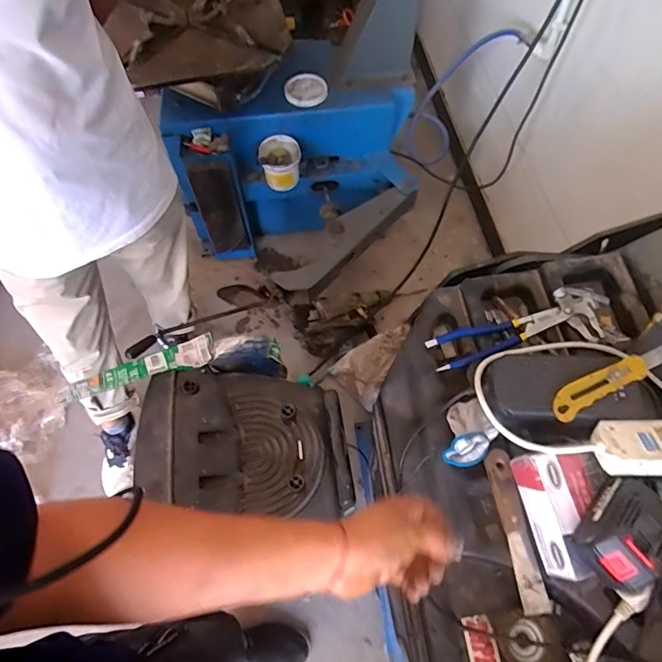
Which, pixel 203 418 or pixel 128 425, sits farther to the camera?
pixel 128 425

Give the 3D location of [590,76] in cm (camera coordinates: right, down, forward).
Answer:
(62.3, -61.0, 113.9)

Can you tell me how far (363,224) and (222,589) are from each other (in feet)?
3.857

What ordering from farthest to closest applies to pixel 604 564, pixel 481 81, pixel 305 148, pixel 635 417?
pixel 481 81
pixel 305 148
pixel 635 417
pixel 604 564

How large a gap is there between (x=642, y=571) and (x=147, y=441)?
2.321 ft

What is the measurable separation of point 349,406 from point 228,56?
103.2 cm

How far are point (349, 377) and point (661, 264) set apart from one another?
0.927 m

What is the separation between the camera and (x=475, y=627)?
22.17 inches

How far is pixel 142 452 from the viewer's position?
0.773 metres

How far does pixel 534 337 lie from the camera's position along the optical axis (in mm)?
662

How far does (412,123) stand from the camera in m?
1.559

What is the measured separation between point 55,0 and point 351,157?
1.037m

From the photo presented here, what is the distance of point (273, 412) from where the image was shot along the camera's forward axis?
0.823m

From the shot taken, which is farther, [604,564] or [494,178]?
[494,178]

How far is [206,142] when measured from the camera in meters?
1.407

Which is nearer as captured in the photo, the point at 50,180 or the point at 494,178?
the point at 50,180

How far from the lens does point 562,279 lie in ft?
2.351

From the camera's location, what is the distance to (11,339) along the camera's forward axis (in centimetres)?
159.8

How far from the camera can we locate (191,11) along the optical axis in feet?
4.314

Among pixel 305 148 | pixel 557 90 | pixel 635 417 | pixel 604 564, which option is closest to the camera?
pixel 604 564

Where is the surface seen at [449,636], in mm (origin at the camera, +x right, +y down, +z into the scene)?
(151, 392, 578)

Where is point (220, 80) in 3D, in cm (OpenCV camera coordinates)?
(-29.1, -65.5, 124.2)

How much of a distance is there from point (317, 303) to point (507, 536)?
1.101m
